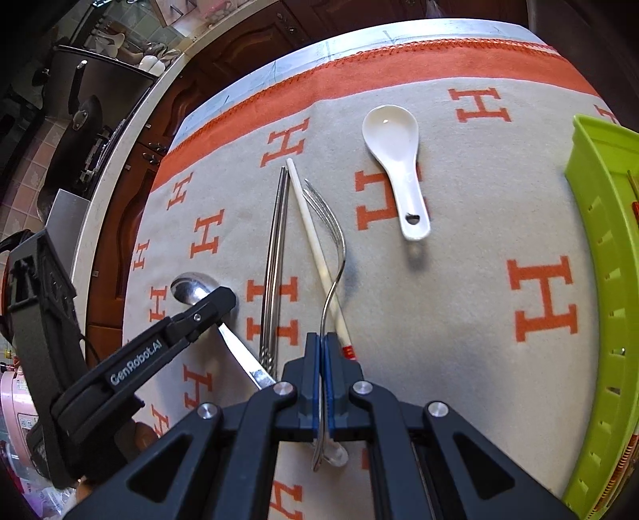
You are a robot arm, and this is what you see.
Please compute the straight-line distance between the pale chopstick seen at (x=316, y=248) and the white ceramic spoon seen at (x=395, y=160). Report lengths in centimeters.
around 8 centimeters

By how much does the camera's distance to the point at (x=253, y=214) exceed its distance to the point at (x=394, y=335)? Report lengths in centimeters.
around 7 centimeters

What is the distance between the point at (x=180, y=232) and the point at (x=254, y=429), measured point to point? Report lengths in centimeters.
around 25 centimeters

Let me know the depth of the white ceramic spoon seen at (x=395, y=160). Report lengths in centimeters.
around 14 centimeters

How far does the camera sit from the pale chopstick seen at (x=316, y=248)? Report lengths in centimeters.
around 16 centimeters

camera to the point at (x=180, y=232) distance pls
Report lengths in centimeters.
around 25 centimeters

